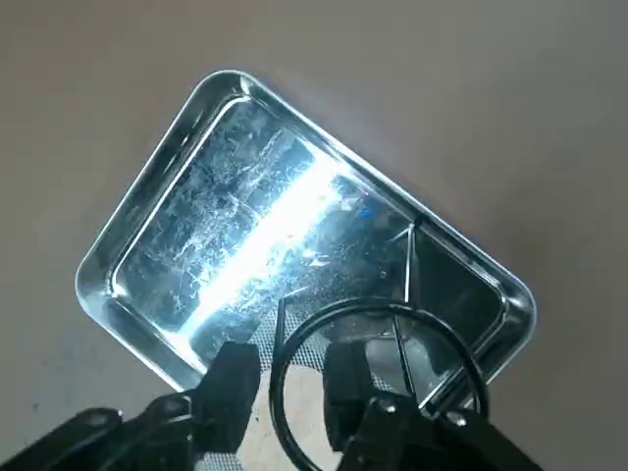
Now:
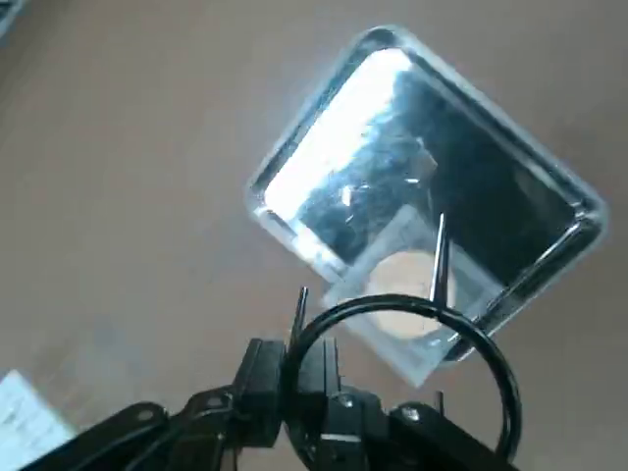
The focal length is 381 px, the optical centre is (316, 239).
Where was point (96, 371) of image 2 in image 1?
out of view
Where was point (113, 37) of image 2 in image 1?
out of view
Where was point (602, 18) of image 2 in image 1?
[479, 49]
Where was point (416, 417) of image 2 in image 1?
on the gripper
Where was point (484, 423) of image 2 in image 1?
out of view
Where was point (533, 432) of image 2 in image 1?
out of view
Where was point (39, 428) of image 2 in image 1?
out of view
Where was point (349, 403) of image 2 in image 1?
on the gripper
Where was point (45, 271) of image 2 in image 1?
out of view
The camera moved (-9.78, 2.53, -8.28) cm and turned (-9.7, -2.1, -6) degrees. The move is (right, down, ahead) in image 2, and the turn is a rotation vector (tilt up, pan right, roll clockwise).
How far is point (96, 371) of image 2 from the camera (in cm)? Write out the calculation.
Same point in image 1: out of view, so can't triangulate
Depth by eye ≈ 48.2 cm
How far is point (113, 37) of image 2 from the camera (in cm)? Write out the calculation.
Same point in image 1: out of view, so can't triangulate
Depth by eye ≈ 37.8 cm
